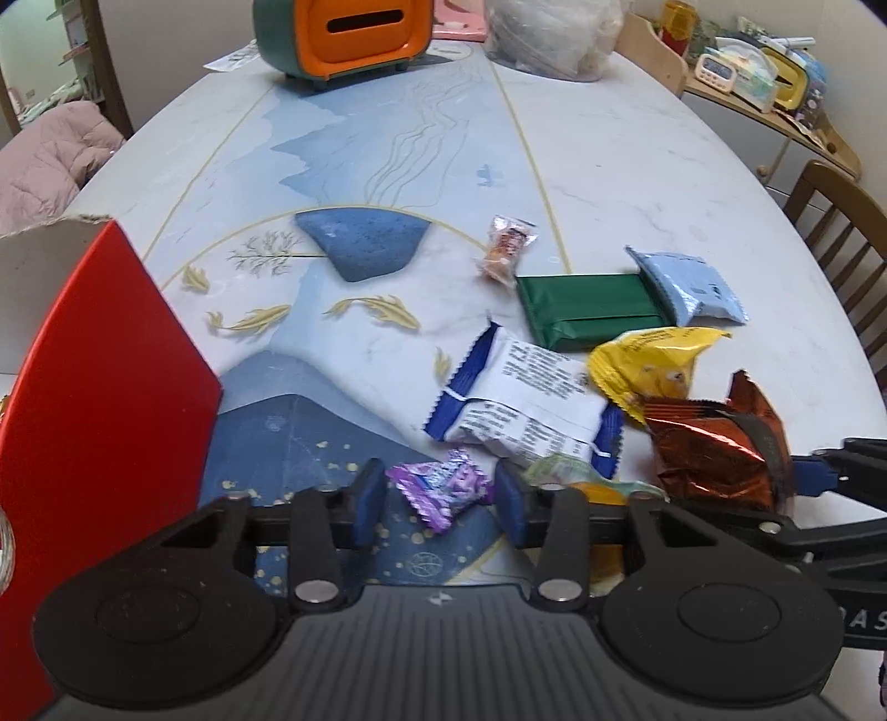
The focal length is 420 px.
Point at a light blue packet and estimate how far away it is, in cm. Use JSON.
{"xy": [688, 285], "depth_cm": 21.2}
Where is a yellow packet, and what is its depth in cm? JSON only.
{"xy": [652, 364], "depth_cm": 16.3}
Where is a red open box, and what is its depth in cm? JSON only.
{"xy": [105, 400], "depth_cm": 9.8}
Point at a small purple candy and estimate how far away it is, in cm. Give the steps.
Pixel: (440, 490)
Opposite edges: (410, 507), (468, 457)
Size in pixels = √((468 - 410)² + (507 - 457)²) = 77 px
True size ≈ 3.1 cm
Distance = focal length × true size / size in pixels = 420 × 3.1 / 77 = 16.9 cm
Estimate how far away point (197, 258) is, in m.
0.237
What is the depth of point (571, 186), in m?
0.293
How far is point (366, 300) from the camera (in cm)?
22.1
